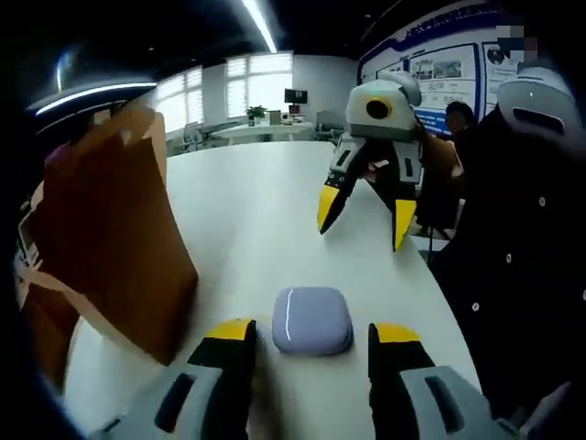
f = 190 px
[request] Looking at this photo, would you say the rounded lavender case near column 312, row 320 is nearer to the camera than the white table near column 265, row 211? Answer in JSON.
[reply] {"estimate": true}
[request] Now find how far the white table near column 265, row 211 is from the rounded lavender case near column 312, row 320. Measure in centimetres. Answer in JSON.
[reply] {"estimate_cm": 18.4}
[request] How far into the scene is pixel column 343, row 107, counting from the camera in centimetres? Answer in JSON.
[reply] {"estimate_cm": 359.7}
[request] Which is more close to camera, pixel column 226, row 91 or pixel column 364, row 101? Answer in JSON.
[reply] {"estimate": "pixel column 364, row 101"}
